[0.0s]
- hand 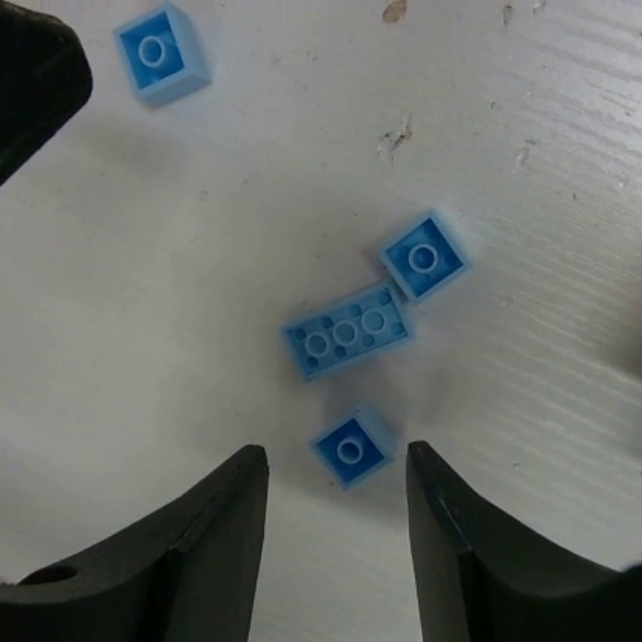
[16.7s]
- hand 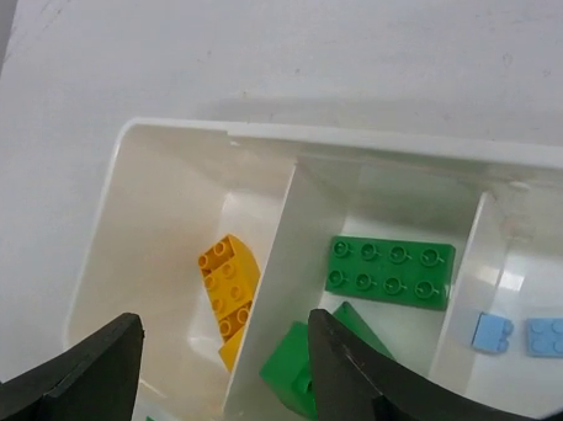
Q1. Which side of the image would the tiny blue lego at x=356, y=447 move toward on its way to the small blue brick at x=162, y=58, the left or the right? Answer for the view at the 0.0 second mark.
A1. left

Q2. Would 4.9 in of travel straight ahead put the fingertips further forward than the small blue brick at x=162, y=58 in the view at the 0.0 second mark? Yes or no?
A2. yes

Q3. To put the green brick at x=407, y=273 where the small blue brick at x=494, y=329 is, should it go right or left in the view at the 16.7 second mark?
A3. right

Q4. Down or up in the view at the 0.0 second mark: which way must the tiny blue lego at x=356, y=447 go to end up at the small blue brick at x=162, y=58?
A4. up

